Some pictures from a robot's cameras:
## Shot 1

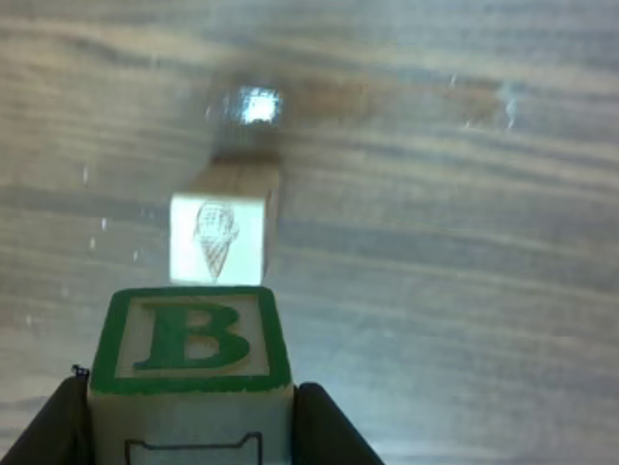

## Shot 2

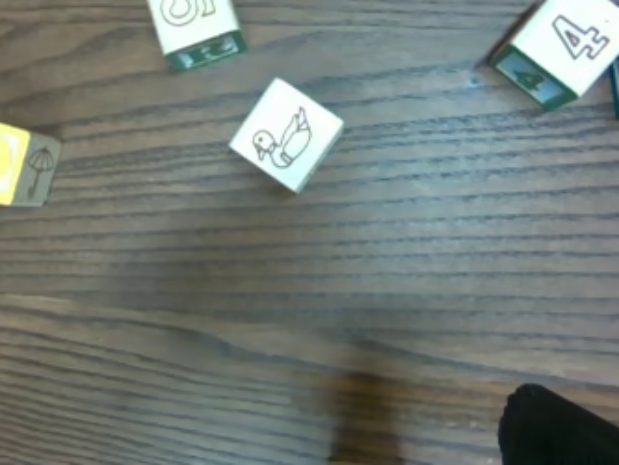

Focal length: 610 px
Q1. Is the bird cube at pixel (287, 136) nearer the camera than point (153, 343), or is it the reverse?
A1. bird cube at pixel (287, 136)

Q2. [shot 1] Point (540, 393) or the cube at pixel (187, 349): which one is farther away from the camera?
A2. point (540, 393)

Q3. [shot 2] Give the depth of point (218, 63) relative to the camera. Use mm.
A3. 244

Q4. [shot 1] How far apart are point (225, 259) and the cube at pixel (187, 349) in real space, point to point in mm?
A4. 106

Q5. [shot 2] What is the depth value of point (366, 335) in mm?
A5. 247

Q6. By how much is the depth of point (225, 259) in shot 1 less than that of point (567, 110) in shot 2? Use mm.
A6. 48

